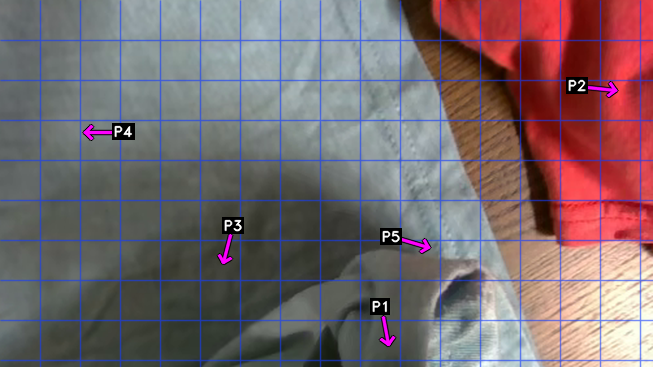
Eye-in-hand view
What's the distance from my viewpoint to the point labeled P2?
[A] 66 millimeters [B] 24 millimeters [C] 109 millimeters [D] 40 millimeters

C

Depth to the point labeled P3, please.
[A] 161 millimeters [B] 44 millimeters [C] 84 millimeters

A

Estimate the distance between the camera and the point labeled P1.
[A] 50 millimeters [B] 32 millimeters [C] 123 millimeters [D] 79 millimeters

D

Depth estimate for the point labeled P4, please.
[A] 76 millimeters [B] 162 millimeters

B

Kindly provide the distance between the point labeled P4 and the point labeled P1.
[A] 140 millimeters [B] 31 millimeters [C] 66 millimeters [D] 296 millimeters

A

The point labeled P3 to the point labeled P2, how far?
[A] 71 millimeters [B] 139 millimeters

B

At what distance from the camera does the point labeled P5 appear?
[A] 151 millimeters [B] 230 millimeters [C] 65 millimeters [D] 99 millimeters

A

